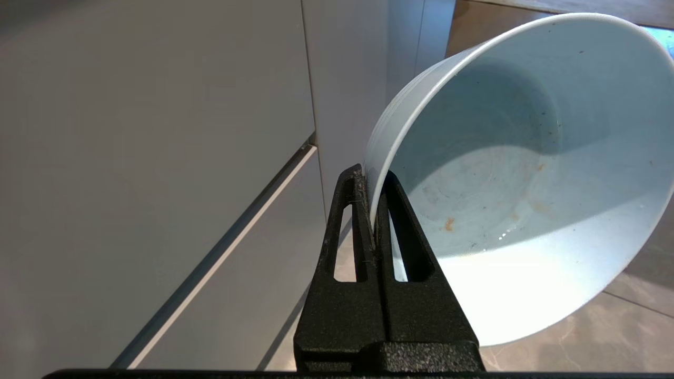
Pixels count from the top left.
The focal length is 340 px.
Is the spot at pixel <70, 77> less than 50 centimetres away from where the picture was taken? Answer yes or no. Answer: Yes
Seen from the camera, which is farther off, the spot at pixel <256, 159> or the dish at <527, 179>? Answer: The spot at pixel <256, 159>
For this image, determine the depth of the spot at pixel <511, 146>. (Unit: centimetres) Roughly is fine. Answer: 20 centimetres
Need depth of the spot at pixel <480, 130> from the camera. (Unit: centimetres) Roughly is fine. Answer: 19 centimetres
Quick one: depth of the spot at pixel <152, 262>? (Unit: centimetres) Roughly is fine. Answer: 31 centimetres
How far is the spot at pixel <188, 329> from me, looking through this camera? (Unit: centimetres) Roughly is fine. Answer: 39 centimetres
